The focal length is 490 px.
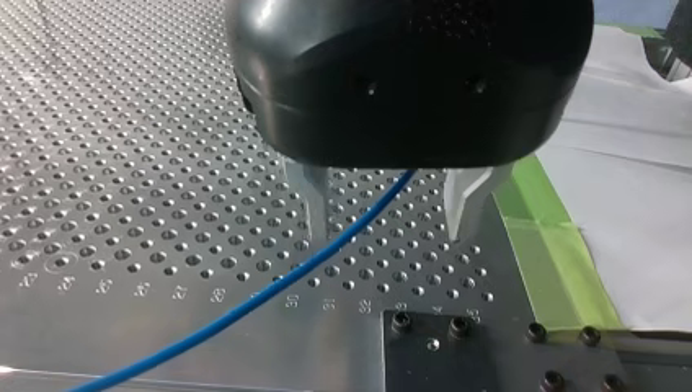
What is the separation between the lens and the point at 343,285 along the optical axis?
284 mm

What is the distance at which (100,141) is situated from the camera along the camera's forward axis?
1.247 feet

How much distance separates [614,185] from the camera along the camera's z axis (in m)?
0.398

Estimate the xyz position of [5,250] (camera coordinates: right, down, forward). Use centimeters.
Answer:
(-19.4, 2.2, 27.9)

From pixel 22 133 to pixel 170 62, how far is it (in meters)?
0.171

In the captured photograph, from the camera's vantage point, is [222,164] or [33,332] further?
[222,164]

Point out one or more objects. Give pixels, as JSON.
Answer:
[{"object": "cable", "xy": [243, 306]}]

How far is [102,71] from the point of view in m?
0.473

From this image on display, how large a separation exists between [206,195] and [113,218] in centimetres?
5.8

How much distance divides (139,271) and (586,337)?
243 mm

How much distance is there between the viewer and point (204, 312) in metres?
0.257

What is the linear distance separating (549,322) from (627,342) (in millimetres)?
42

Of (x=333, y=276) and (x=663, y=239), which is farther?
(x=663, y=239)

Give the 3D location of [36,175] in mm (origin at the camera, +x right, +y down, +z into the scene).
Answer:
(-212, -24, 335)

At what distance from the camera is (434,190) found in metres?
0.366

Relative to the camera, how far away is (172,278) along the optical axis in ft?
0.898

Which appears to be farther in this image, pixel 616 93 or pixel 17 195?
pixel 616 93

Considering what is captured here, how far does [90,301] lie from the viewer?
0.256m
